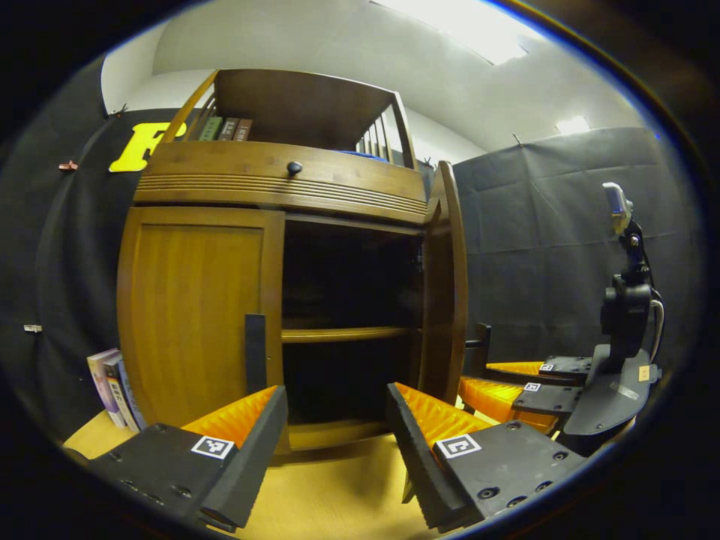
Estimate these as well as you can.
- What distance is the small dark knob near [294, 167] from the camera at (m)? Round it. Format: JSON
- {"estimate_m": 0.36}
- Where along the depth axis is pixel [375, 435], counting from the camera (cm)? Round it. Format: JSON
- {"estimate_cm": 41}
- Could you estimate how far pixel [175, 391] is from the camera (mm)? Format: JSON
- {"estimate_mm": 253}
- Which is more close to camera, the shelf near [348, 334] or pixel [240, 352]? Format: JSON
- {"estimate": "pixel [240, 352]"}
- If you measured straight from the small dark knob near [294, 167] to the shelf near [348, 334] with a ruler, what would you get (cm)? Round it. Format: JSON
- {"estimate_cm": 33}
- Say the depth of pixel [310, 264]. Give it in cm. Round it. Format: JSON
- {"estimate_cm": 74}
